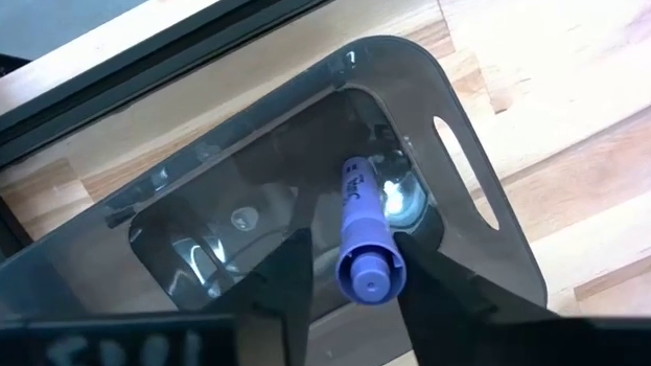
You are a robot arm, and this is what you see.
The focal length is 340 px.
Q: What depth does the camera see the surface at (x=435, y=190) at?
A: Roughly 20.5 cm.
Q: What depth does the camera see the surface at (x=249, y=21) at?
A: Roughly 17.0 cm.
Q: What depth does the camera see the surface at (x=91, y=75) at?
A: Roughly 17.2 cm.
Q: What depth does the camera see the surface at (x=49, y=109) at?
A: Roughly 17.5 cm.
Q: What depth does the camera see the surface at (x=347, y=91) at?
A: Roughly 18.9 cm.
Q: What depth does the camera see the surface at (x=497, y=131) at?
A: Roughly 20.2 cm.
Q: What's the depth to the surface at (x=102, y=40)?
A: The camera is 18.5 cm from the surface at (x=102, y=40).
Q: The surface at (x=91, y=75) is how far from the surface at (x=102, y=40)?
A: It's about 2.7 cm.
